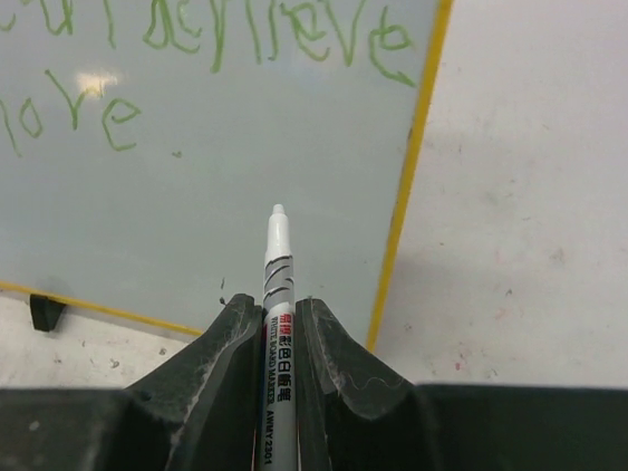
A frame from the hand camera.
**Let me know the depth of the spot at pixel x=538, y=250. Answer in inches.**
It's 16 in away.

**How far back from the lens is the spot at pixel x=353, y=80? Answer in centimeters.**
The depth is 22 cm.

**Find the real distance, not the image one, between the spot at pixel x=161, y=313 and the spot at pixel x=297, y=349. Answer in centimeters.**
It's about 25 cm.

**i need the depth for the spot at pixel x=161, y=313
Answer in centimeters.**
I'd say 34 cm.

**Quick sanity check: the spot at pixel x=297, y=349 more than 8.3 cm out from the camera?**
yes

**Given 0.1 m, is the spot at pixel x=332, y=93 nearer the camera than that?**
no

